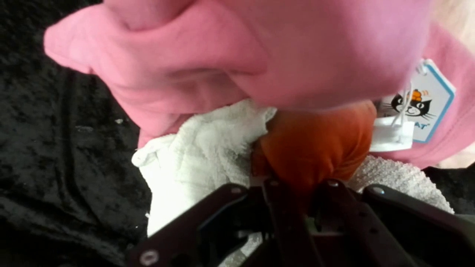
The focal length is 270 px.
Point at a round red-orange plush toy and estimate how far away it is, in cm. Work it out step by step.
Location: (314, 145)
Opposite edges: (252, 160), (369, 147)
Apparent span = √((369 − 252)² + (160 − 147)²) = 118 px
Actual span ≈ 6.0 cm
Depth = focal length × actual span / apparent span = 270 × 6.0 / 118 = 13.7 cm
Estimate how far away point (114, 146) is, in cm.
21.4
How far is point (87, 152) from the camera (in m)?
0.21
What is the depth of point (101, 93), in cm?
20.7
